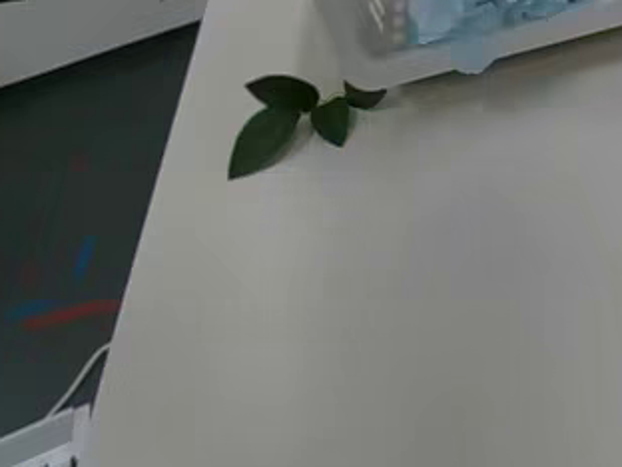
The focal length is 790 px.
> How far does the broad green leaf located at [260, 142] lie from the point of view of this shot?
617 millimeters
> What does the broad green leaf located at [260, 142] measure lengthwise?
70 millimeters
